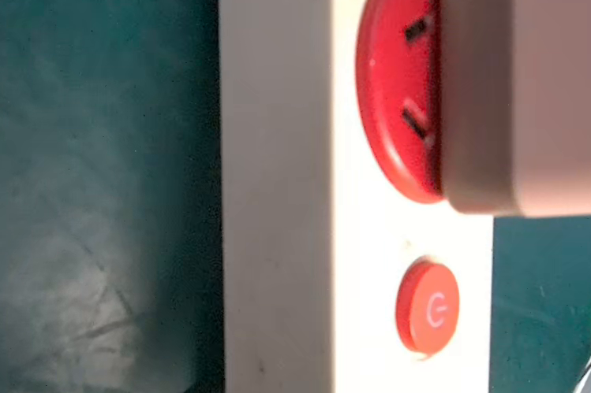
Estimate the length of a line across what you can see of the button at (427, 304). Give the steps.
Actual span ~ 1.5 cm
Edges: (424, 354), (430, 262)
Span in pixels = sqrt((430 - 424)**2 + (354 - 262)**2) = 92 px
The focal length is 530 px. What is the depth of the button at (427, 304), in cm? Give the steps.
Distance = focal length * actual span / span in pixels = 530 * 1.5 / 92 = 8.6 cm
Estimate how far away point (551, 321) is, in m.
0.211
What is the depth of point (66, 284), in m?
0.082
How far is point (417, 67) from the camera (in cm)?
7.9
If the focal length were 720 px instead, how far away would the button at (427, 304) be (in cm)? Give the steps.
Distance = focal length * actual span / span in pixels = 720 * 1.5 / 92 = 11.7 cm
